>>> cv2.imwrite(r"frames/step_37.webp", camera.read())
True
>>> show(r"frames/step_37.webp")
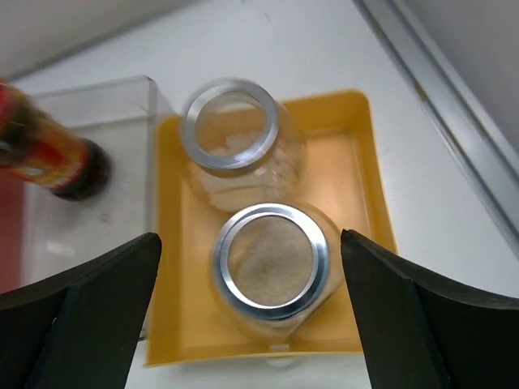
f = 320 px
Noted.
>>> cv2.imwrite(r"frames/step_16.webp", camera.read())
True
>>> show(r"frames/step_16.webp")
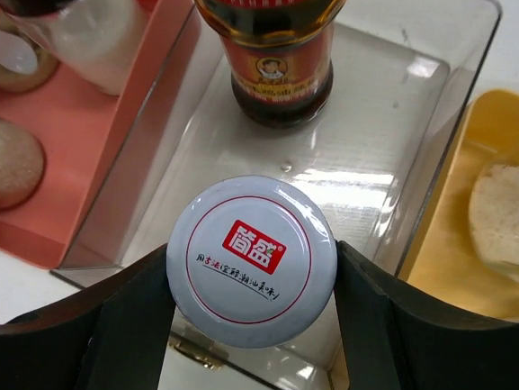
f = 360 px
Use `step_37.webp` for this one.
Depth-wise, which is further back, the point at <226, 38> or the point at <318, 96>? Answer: point at <226, 38>
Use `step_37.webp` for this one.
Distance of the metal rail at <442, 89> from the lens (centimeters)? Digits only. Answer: 30.8
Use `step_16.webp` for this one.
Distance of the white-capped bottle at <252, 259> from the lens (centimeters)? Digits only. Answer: 12.4
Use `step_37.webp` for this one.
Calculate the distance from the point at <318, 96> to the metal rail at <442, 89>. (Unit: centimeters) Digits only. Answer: 13.6
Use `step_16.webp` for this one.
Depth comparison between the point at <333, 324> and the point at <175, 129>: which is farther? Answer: point at <175, 129>
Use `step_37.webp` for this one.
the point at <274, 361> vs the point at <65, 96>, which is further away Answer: point at <65, 96>
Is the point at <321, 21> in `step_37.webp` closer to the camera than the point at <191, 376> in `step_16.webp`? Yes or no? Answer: No
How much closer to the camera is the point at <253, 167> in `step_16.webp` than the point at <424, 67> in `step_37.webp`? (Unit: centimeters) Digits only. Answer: 7.1
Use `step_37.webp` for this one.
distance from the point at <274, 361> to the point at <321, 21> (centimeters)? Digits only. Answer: 34.2
